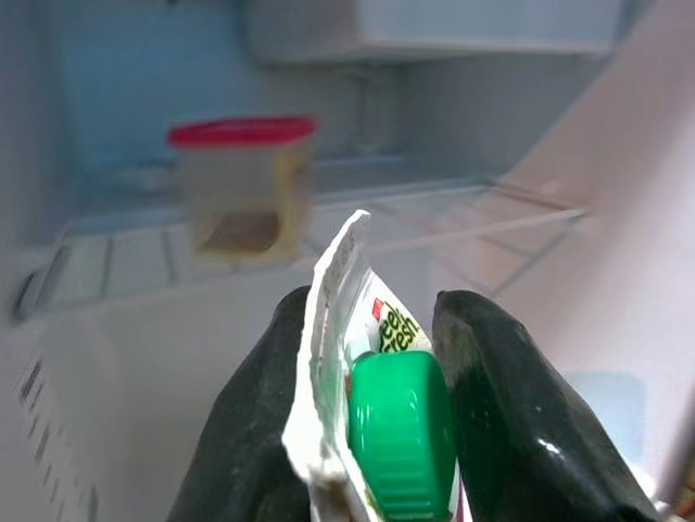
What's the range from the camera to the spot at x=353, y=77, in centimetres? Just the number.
44.4
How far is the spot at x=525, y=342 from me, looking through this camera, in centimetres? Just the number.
7.1
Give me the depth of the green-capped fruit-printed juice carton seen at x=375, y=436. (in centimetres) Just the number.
7.3
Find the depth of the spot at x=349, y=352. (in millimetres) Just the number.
89
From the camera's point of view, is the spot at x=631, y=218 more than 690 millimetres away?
no
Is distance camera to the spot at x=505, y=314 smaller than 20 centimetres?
yes
